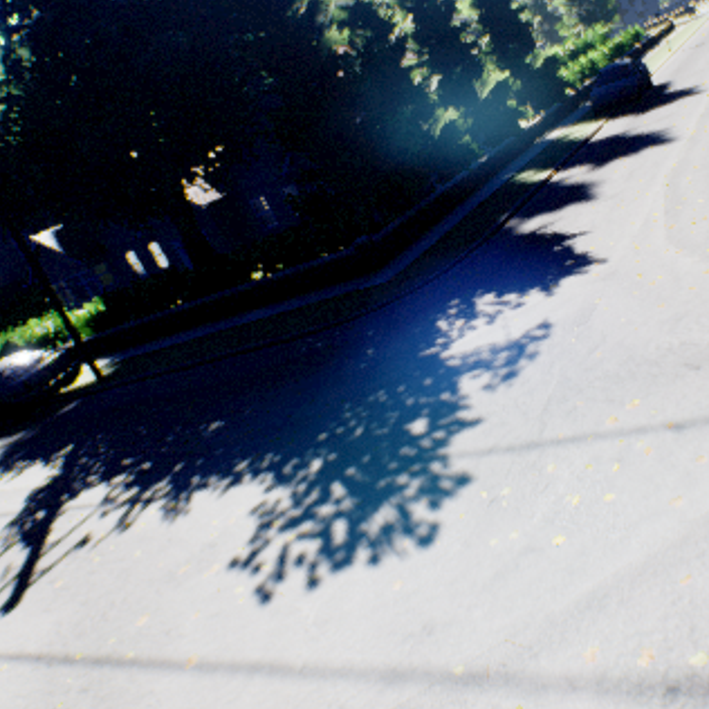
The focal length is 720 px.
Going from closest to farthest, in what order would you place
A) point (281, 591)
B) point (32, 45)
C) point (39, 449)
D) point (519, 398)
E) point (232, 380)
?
point (281, 591)
point (519, 398)
point (232, 380)
point (39, 449)
point (32, 45)

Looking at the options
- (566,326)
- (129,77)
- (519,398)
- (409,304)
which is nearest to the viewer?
(519,398)

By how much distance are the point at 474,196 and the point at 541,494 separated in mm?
17126

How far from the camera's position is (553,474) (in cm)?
695

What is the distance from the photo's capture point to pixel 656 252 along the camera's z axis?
10594 millimetres

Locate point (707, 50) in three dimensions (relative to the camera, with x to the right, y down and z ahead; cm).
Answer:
(1736, -1482, 3100)

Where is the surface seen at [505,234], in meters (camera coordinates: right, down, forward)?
(3.60, -2.83, 16.40)

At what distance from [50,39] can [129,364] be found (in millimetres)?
9327

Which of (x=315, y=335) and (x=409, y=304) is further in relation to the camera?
(x=315, y=335)

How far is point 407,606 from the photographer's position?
6.45 metres

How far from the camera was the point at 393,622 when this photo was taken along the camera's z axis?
6.37m

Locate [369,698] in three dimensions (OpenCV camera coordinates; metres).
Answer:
(0.18, 2.39, 5.78)

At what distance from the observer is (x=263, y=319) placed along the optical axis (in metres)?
19.9

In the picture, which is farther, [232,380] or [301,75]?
[301,75]

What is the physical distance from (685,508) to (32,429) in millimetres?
18994

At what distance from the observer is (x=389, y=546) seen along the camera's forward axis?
24.2 ft

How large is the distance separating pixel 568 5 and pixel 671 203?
6763 centimetres

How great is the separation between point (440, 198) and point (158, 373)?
30.5 ft

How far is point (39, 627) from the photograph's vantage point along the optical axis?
9.83 m

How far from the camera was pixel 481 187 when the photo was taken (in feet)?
77.1

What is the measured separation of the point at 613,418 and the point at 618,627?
8.59ft

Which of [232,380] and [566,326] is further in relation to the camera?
[232,380]

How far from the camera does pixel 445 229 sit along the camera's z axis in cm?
1965
